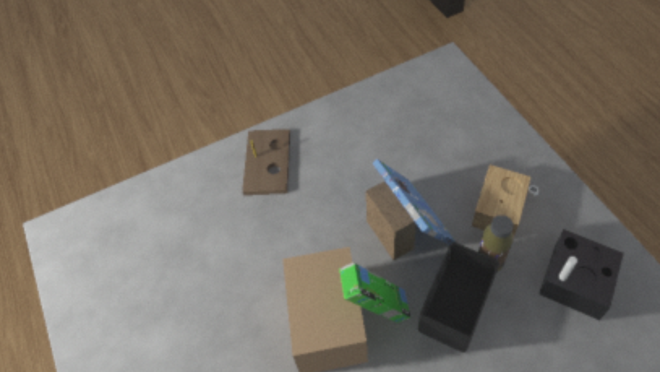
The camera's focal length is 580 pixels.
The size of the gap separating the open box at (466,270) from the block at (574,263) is 70 millimeters.
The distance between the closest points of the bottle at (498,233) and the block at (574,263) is 63 millimeters.
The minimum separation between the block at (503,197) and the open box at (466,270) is 71 millimeters.
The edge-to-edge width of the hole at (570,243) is 21 millimeters.
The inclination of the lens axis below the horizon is 57 deg.
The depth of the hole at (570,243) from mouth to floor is 25 millimeters.
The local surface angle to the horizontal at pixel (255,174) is 0 deg.
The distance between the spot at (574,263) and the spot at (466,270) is 173 millimeters.
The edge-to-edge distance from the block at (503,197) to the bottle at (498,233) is 25 millimeters.
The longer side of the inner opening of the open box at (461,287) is 118 millimeters.
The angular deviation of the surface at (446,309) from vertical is 90 deg.
